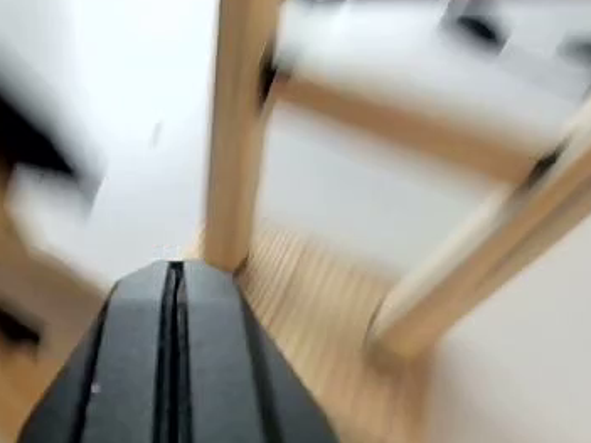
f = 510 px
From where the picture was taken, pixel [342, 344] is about 29.7 cm away.
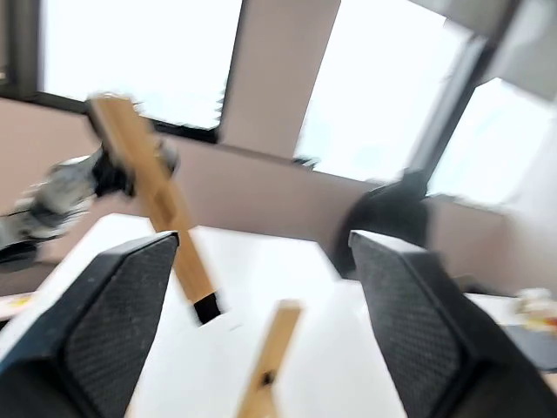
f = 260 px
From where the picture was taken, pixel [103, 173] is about 26.7 cm away.
